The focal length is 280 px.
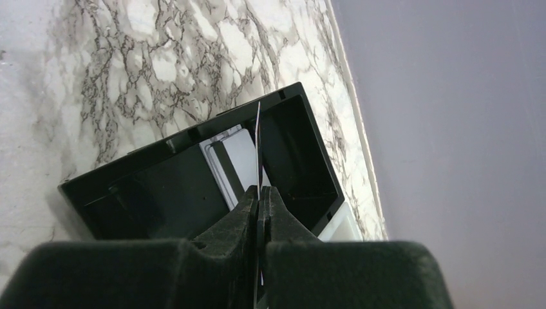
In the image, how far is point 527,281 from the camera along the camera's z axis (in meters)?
0.423

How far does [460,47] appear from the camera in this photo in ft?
1.362

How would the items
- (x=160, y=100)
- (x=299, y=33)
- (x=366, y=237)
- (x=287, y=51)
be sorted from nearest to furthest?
1. (x=160, y=100)
2. (x=287, y=51)
3. (x=299, y=33)
4. (x=366, y=237)

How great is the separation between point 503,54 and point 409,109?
0.142 m

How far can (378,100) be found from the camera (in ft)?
1.669

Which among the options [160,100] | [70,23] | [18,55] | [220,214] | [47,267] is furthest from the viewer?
[220,214]

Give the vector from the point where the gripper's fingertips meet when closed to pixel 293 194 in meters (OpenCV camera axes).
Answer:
(0.026, 0.022, 0.143)

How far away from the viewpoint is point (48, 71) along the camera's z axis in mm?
174

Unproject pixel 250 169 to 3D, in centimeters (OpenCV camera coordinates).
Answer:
(-2.6, 1.4, 28.9)

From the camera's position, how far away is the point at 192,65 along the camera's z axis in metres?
0.256

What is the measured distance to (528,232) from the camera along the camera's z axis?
1.341 ft

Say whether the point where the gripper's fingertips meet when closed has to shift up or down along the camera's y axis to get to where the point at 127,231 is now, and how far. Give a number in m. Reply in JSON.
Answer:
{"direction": "down", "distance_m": 0.024}

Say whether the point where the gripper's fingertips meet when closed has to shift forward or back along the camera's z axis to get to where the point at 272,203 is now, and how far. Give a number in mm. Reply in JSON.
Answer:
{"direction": "back", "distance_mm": 35}

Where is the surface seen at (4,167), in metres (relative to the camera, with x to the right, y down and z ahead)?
(-0.149, 0.006, 0.152)

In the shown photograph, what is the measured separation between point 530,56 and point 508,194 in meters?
0.197

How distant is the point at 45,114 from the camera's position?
169 mm

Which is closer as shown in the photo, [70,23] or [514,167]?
[70,23]

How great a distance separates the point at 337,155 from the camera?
43.0cm

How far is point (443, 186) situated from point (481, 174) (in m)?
0.058

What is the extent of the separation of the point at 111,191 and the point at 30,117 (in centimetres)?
7.3

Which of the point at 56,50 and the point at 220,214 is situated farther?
the point at 220,214

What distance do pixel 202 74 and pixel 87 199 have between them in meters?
0.155

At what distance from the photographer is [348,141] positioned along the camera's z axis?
1.526 feet

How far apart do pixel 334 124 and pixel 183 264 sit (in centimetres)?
42.3

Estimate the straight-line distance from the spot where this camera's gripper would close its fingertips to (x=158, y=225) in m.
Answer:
0.107

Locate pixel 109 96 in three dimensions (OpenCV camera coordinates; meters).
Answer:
(-0.119, -0.043, 0.199)

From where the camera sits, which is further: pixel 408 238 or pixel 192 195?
pixel 408 238
